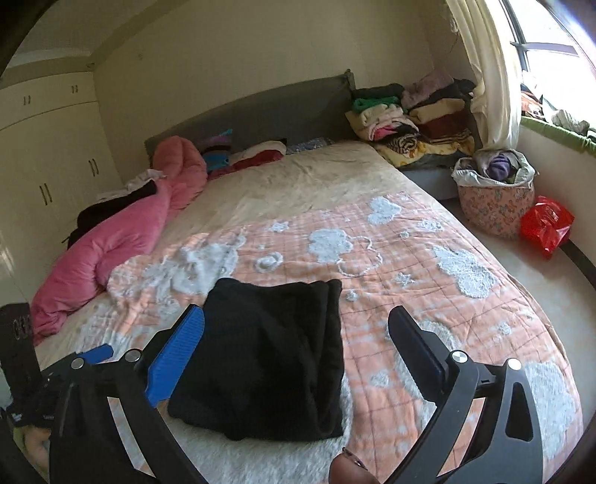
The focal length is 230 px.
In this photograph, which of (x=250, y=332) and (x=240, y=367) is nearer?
(x=240, y=367)

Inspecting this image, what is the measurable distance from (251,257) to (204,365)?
315 millimetres

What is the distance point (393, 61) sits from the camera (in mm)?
1530

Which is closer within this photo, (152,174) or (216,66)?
(152,174)

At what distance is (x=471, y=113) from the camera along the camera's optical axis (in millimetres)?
1044

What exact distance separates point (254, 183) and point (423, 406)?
117.1 centimetres

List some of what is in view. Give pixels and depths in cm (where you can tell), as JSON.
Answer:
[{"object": "red bag", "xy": [546, 223]}, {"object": "pink duvet", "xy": [123, 238], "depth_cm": 65.1}, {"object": "floral laundry basket", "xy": [492, 197]}]

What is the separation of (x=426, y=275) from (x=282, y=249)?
0.31 meters

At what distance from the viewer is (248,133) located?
1.76 meters

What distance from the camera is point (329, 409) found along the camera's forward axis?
161 mm

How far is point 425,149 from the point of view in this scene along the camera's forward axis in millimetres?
1217

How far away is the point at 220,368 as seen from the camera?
0.21 metres

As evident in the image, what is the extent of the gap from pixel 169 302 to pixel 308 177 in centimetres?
78.3

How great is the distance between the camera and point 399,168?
1.30m

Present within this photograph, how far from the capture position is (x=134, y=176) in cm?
221.1

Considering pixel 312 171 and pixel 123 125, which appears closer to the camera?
pixel 312 171

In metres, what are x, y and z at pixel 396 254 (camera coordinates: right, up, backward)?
(0.185, -0.018, -0.392)

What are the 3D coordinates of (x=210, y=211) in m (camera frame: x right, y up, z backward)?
(-0.371, 0.146, -0.942)
